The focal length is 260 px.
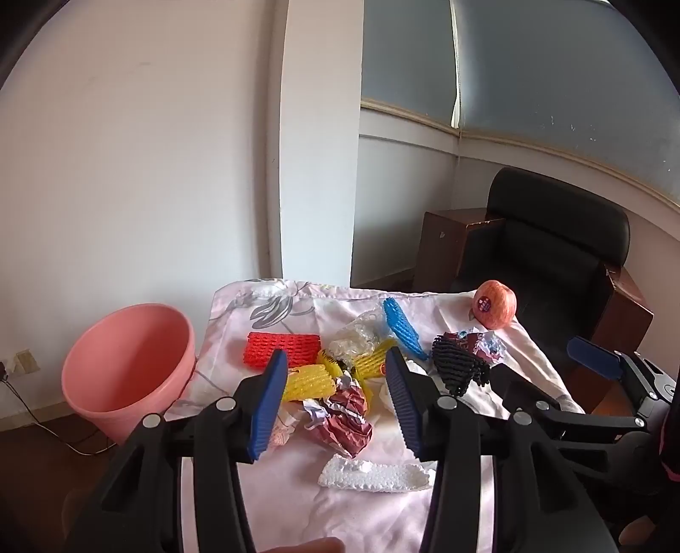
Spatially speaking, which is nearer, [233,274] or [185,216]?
[185,216]

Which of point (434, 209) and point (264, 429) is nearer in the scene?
point (264, 429)

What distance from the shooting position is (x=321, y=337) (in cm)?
36.8

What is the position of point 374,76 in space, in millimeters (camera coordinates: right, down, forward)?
(163, -959, 893)

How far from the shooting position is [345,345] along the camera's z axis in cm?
29.3

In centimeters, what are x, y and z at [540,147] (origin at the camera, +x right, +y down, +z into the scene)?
(108.7, -75.9, 93.8)

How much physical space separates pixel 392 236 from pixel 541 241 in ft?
2.662

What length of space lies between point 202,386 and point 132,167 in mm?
630

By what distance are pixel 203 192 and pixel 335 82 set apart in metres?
0.510

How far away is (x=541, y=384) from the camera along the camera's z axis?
27.1 centimetres

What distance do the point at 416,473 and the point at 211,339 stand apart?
0.303 meters

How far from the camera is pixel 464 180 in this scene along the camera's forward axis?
1.478 meters

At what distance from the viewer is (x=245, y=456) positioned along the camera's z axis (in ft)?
0.204

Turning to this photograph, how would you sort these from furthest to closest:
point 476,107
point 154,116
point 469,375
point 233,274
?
1. point 476,107
2. point 233,274
3. point 154,116
4. point 469,375

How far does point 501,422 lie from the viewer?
0.069m

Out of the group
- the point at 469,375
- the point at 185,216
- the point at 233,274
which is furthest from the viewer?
the point at 233,274

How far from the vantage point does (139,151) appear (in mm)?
475

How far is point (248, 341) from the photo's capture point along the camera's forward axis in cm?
31.2

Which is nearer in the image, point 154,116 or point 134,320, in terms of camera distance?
point 134,320

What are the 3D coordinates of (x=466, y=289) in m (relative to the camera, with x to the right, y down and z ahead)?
(0.445, 0.005, 0.833)

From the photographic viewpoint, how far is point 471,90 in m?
1.140

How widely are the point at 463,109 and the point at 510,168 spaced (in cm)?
53.7

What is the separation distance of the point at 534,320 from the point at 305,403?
808 millimetres
